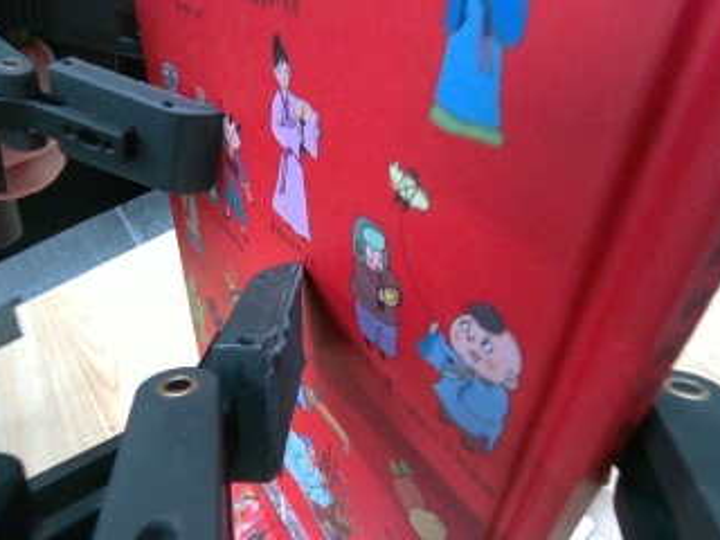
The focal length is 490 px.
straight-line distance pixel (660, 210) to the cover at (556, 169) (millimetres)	9
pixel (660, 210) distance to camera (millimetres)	40
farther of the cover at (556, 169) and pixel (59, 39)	pixel (59, 39)
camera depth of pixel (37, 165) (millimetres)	189
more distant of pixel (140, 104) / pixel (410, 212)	pixel (140, 104)
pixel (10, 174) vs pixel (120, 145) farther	pixel (10, 174)
